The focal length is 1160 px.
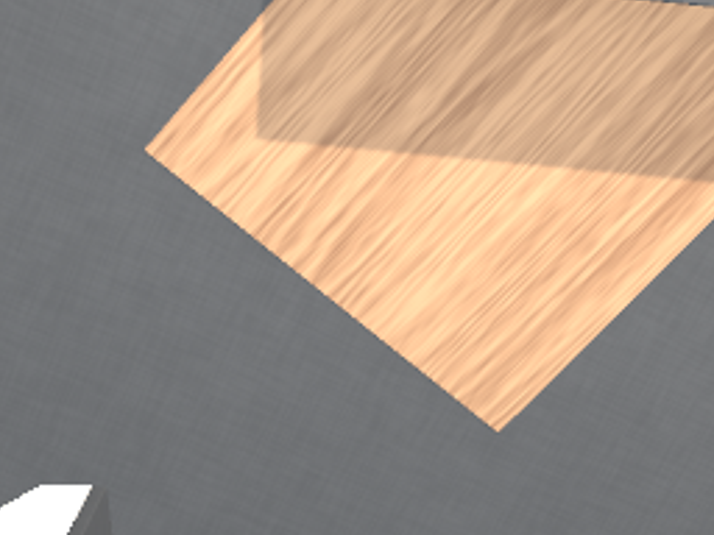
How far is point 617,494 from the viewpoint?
21.51 inches

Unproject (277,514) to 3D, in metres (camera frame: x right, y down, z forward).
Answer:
(-0.036, 0.114, 0.558)

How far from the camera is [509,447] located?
54.0cm

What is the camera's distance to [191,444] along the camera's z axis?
21.52 inches

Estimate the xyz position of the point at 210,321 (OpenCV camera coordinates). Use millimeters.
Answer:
(-64, 23, 524)

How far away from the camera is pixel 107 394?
1.770 feet

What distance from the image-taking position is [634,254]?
19.75 inches

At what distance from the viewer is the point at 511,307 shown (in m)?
0.51

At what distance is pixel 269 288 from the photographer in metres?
0.52

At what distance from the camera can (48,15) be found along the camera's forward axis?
0.48 metres

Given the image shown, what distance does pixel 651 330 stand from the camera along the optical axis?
0.52 metres
